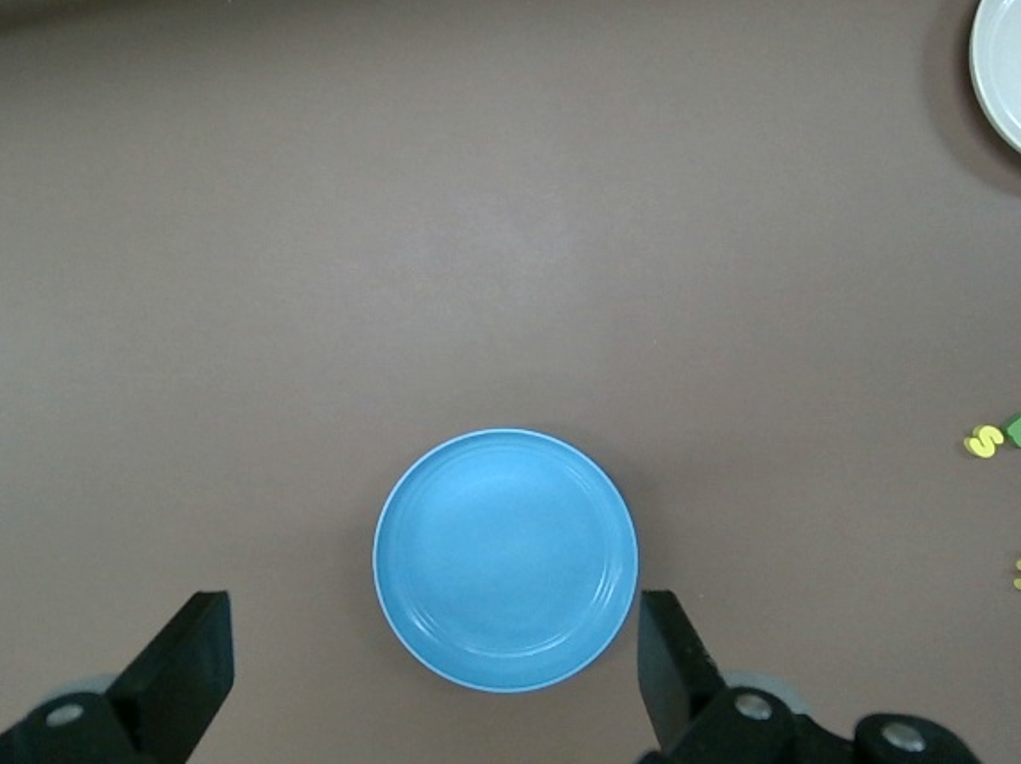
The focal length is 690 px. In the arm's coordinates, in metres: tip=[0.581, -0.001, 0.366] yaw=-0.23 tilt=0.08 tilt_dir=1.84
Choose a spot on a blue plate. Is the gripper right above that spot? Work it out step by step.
Blue plate: at (505, 549)
Spot straight below the gripper: (488, 416)
Gap right in the image ≈ 0.012 m
Gap up in the image ≈ -0.102 m
Image right, in the arm's axes = (cos(yaw), sin(yaw)) = (cos(-0.23), sin(-0.23)) = (0.974, -0.228)
Image up, in the arm's axes = (-sin(yaw), cos(yaw)) = (0.228, 0.974)
Move = gap right * image right + gap up * image up = 0.012 * (0.974, -0.228) + (-0.102) * (0.228, 0.974) = (-0.012, -0.102) m
Target = tip + move = (0.581, -0.001) + (-0.012, -0.102) = (0.569, -0.103) m
Length of the move = sqrt((-0.012)^2 + (-0.102)^2) = 0.103 m
Lined up (within 0.02 m)? 0.103 >= 0.02, so no
